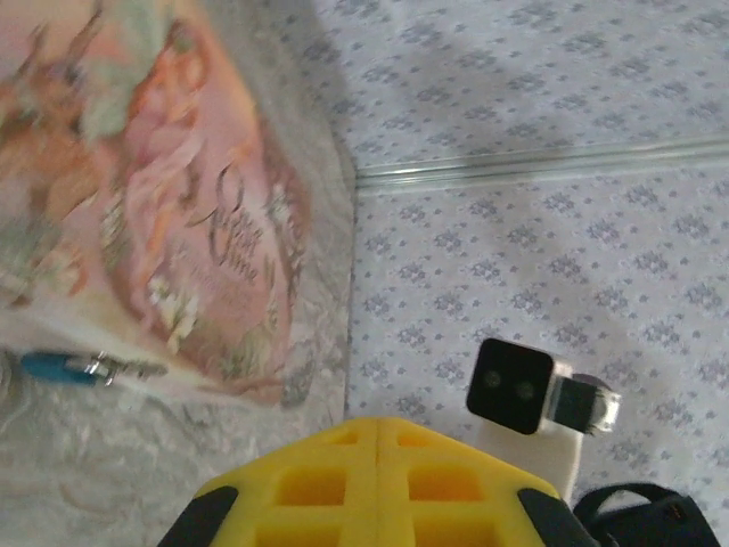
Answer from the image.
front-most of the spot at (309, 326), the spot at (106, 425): The spot at (106, 425).
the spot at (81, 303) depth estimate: 16.0 cm.
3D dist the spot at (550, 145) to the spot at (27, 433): 72.6 cm.
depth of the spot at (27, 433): 23.2 cm.
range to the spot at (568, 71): 55.8 cm.
